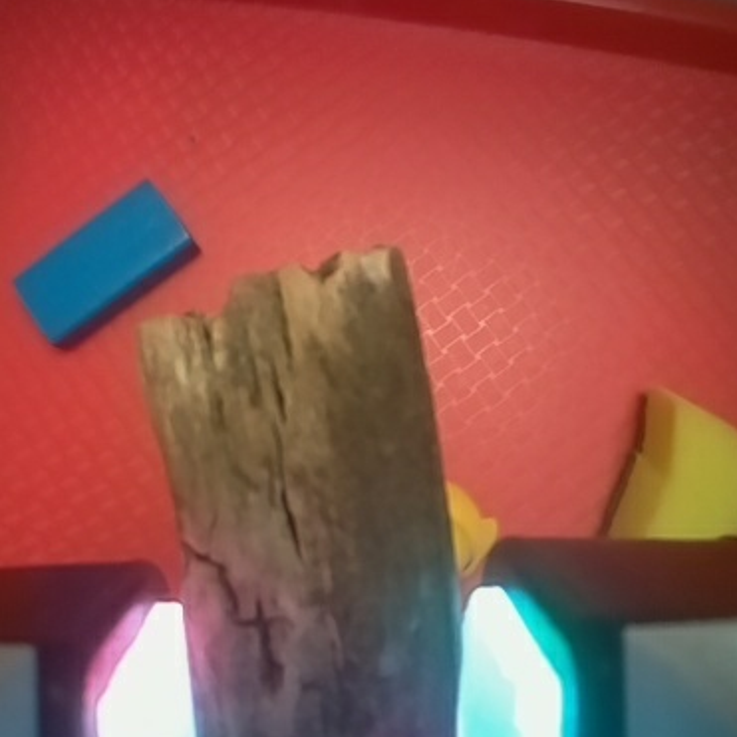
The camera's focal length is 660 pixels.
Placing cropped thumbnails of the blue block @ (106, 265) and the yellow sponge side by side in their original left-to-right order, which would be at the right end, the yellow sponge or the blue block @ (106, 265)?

The yellow sponge.

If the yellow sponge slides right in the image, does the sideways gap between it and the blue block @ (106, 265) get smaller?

No.

